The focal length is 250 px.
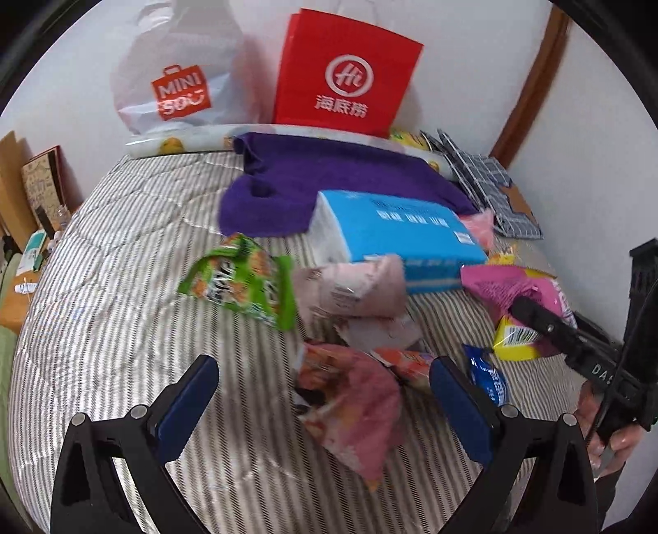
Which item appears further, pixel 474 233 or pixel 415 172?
pixel 415 172

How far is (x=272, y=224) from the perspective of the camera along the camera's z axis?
230 millimetres

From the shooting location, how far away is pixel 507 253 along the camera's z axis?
0.239m

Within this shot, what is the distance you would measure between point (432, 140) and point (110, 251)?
0.669 metres

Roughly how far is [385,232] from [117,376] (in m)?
0.228

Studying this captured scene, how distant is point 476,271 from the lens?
7.38 inches

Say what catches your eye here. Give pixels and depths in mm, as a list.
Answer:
- striped bedcover (123, 255): 189 mm
- green snack bag (243, 279): 159 mm
- crumpled pink wrapper (353, 406): 107 mm

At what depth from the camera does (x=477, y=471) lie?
0.431ft

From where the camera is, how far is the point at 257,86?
0.356 metres

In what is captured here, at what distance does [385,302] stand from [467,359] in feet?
0.333

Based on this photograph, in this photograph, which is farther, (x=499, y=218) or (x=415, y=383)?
(x=499, y=218)

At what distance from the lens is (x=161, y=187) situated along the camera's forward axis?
26.4cm

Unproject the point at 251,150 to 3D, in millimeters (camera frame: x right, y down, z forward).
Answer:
(-101, -186, 300)

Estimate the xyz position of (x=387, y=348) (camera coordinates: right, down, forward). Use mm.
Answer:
(41, 42, 162)

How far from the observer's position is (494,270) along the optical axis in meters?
0.178

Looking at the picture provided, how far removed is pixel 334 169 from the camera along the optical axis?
1.186 ft

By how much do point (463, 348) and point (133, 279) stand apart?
308 mm

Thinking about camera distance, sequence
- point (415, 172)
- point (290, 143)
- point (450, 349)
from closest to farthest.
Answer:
point (450, 349) < point (290, 143) < point (415, 172)
